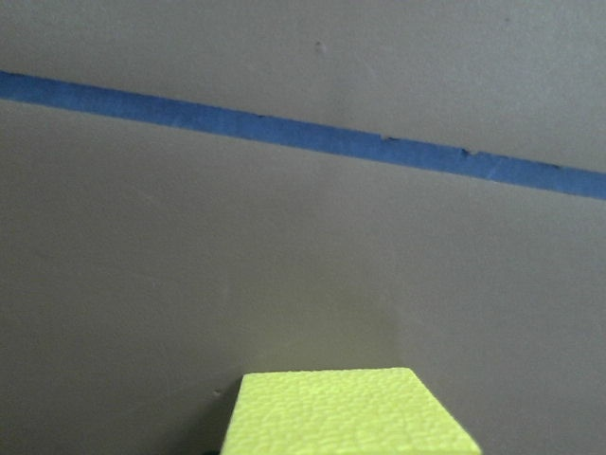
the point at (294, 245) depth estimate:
0.16 m
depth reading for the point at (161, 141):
0.16 m
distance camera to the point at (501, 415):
0.16 m
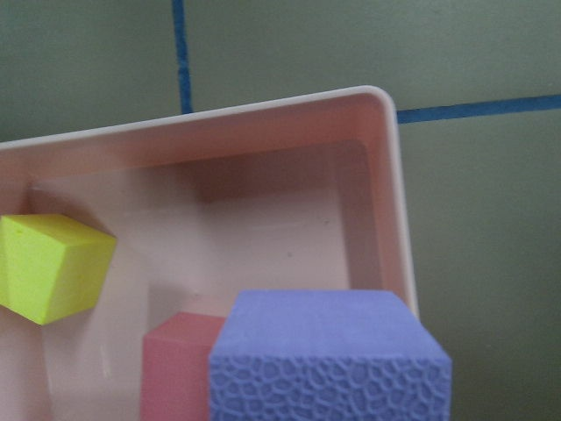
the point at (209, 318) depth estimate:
0.33 m
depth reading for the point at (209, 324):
0.31 m
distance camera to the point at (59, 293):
0.30 m
